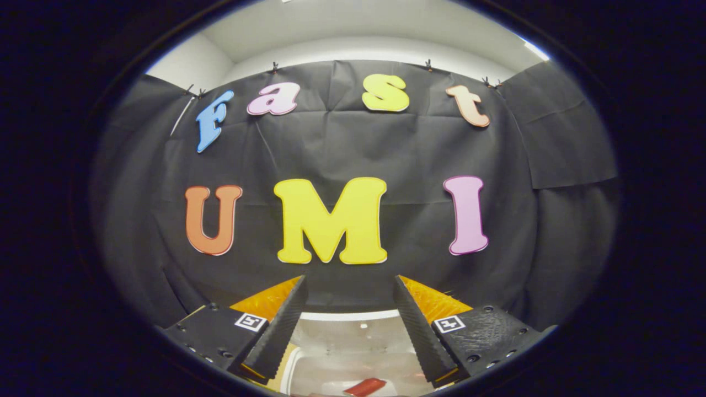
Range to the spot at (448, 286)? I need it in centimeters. The camera is 51.3 cm from the spot at (448, 286).
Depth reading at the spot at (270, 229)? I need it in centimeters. Approximately 50.8 cm.
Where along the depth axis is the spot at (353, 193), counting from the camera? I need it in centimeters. The depth is 52.7 cm.
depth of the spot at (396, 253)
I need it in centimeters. Roughly 51.7 cm.
